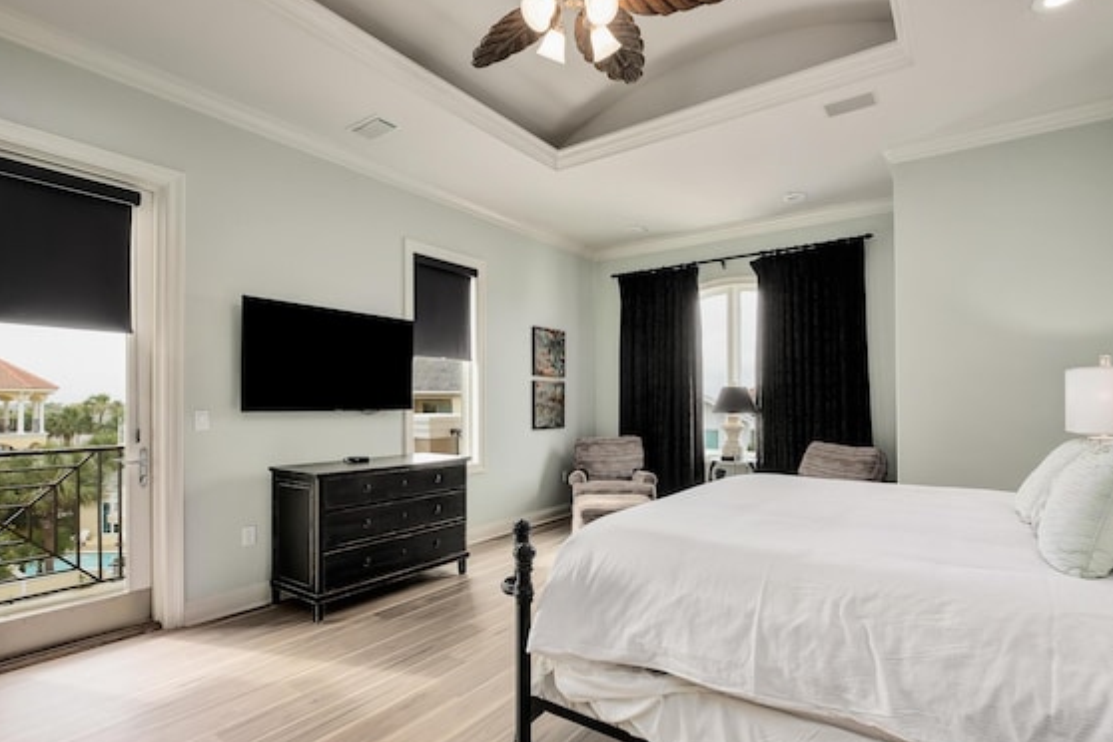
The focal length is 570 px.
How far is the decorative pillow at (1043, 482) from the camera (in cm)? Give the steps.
Opposite edges: (1084, 438), (1021, 520)
Real span ≈ 36.7 cm
Span in pixels = √((1084 − 1021)² + (520 − 438)²) = 103 px
Depth = focal length × real span ÷ span in pixels = 570 × 36.7 ÷ 103 = 203.1 cm
